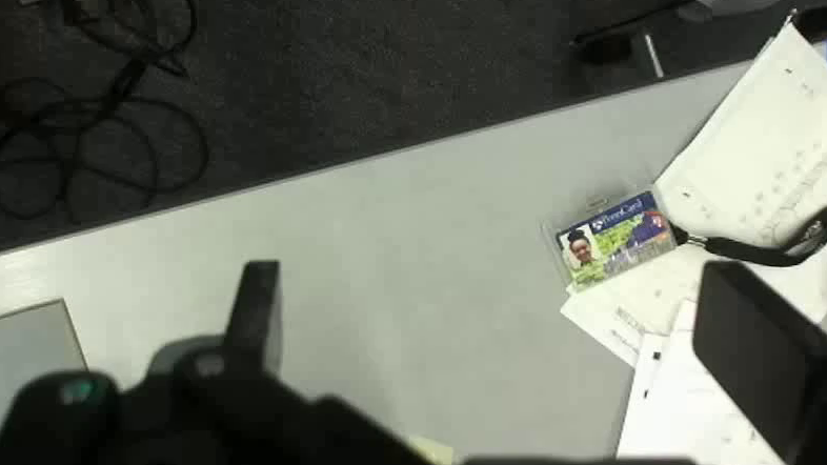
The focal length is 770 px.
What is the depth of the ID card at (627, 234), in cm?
61.5
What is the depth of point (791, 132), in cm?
64.1
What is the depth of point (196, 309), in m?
0.602
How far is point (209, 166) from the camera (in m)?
1.280
